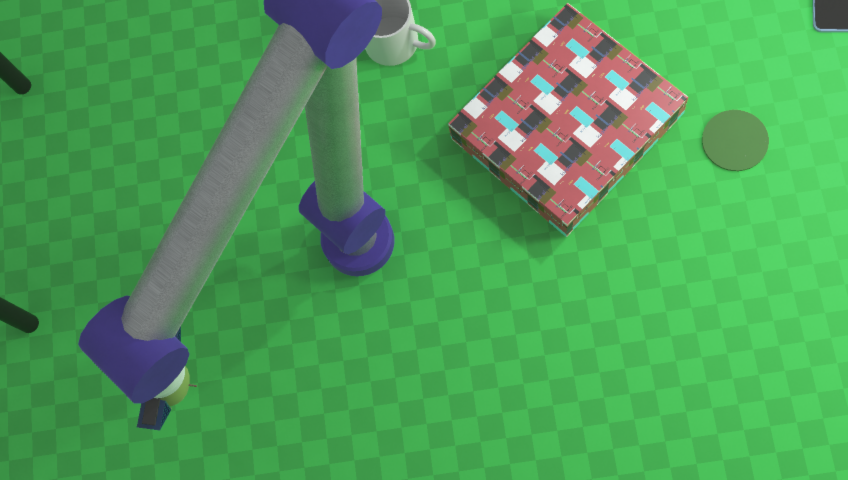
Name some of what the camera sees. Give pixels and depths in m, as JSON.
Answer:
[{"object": "box", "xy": [567, 118], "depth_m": 1.619}]

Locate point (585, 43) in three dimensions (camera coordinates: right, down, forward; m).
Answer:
(0.230, -0.280, 1.649)

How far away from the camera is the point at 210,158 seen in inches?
45.14

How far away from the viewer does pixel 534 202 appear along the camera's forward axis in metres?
1.613

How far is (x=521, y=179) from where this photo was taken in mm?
1600

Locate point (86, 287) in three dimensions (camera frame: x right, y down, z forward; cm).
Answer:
(-49.1, 6.9, 168.5)

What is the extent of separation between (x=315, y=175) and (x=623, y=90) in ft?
1.585

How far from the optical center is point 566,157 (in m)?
1.603

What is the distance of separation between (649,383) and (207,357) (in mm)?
614

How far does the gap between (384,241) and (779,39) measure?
64.5cm

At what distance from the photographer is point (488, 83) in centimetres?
164.7

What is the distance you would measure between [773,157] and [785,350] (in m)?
0.276

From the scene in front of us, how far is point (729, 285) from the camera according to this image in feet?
5.204

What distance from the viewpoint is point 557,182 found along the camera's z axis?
1594 mm

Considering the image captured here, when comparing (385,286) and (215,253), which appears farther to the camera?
(385,286)

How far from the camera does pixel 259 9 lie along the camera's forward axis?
1.787 m
